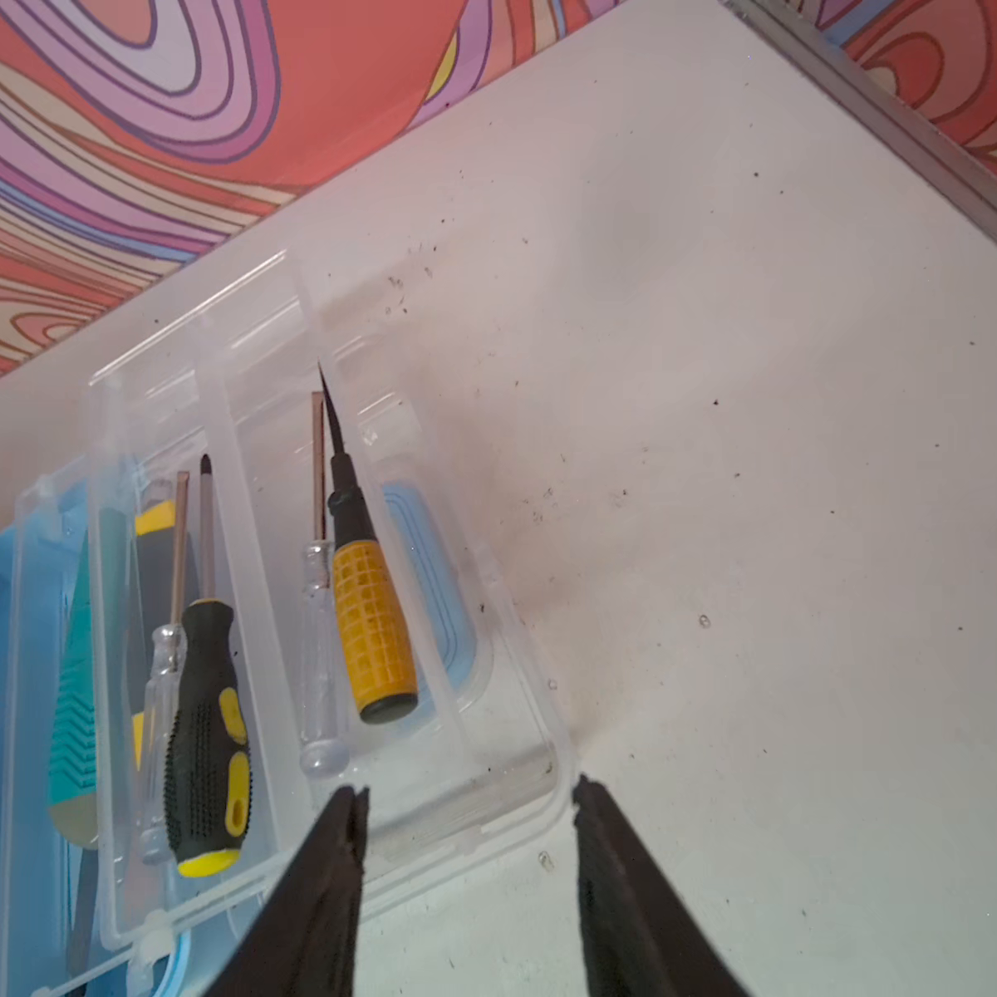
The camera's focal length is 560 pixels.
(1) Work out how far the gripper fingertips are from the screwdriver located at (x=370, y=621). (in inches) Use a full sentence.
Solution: The gap between the jaw tips and the screwdriver located at (x=370, y=621) is about 3.9 inches.
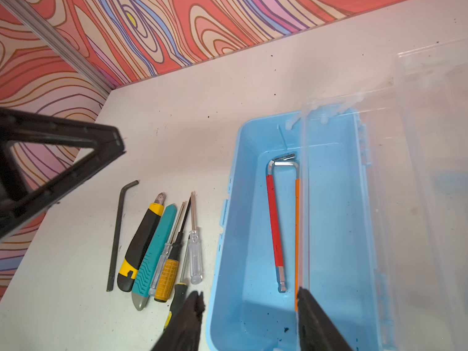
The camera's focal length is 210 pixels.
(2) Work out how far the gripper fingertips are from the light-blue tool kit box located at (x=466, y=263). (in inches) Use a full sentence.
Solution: The gap between the jaw tips and the light-blue tool kit box located at (x=466, y=263) is about 9.8 inches.
